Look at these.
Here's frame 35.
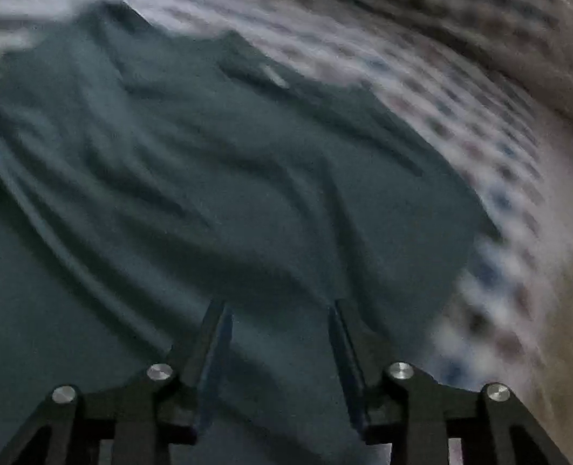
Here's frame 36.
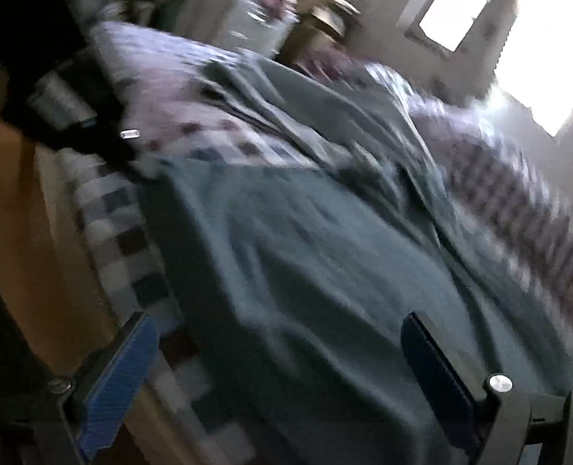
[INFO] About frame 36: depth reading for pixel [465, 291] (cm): 31
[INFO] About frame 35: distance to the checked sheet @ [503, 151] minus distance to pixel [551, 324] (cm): 10
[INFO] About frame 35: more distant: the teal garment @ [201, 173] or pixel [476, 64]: pixel [476, 64]
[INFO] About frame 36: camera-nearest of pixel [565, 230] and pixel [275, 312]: pixel [275, 312]
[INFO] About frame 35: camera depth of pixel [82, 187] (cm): 22
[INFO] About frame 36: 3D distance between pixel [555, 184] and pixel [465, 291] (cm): 126
